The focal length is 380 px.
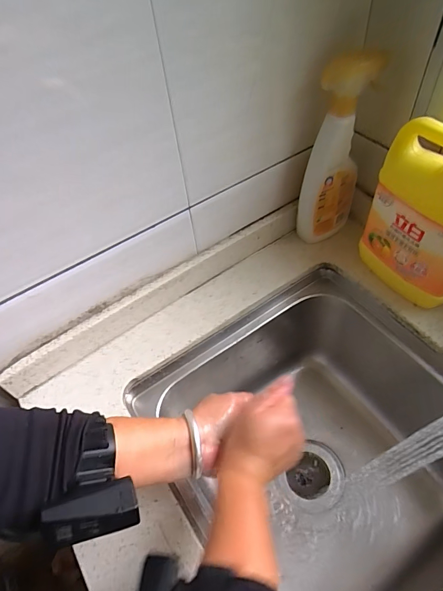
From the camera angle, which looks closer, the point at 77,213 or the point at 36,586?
the point at 77,213

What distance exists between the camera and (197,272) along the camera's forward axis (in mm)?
581

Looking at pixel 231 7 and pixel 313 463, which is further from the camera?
pixel 313 463

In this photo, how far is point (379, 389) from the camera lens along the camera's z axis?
69.0 cm

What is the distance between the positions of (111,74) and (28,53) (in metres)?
0.072

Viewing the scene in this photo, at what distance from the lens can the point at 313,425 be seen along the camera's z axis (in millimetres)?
710

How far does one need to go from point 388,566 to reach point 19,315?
1.981ft

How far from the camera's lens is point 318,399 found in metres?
0.720

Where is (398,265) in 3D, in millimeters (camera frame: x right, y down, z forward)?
(246, -41, 532)

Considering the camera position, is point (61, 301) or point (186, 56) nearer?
point (186, 56)

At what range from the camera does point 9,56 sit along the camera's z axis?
29.8cm

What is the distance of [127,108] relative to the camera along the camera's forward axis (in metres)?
0.378

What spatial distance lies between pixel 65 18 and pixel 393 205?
1.341ft

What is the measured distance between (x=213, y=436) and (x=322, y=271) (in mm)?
362

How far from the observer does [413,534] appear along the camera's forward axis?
55.9cm

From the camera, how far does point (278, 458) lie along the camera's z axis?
13.93 inches

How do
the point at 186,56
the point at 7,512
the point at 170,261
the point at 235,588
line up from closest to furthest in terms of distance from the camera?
the point at 235,588 < the point at 7,512 < the point at 186,56 < the point at 170,261

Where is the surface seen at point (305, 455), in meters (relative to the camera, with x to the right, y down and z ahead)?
(0.147, 0.279, 0.667)

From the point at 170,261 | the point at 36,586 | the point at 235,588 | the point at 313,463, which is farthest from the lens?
the point at 36,586

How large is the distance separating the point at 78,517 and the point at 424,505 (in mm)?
534

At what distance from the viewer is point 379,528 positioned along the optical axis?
0.575 metres

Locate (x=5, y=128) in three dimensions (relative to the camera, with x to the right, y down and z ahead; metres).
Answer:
(-0.183, -0.142, 0.325)

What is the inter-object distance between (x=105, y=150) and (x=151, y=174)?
0.210 ft
